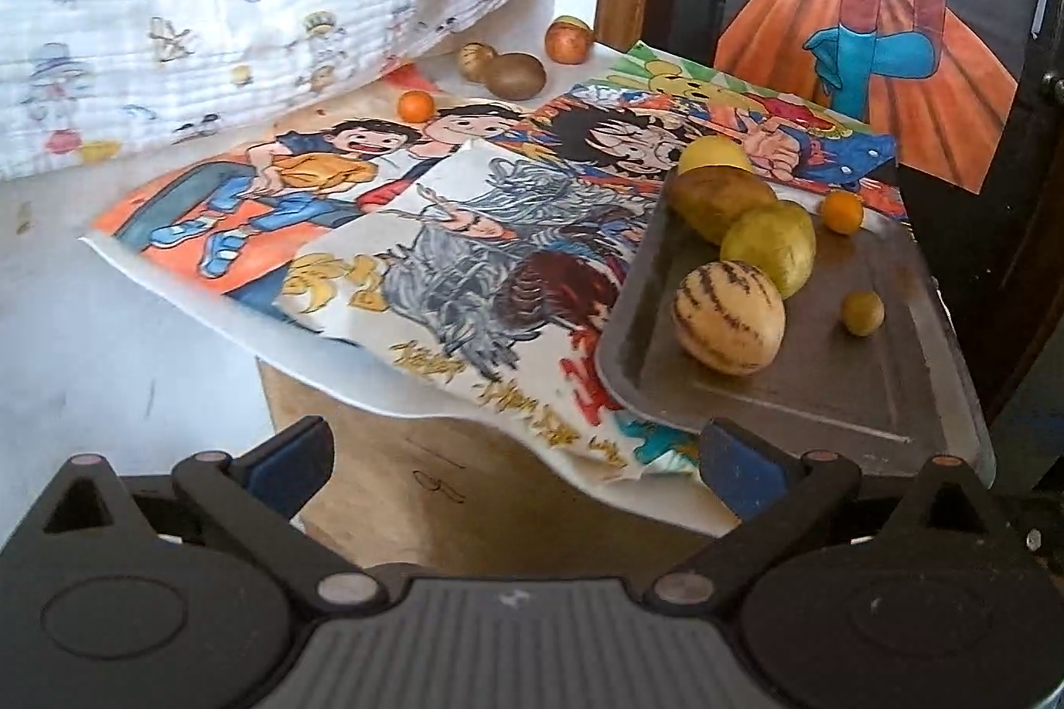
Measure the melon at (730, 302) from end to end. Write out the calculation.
True size ≈ 4.9 cm
Endpoints: (719, 372), (737, 262)
Size in the image = √((737 − 719)² + (372 − 262)²) = 111 px
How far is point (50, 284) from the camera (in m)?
0.276
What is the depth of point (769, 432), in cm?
22.2
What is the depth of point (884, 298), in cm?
32.1
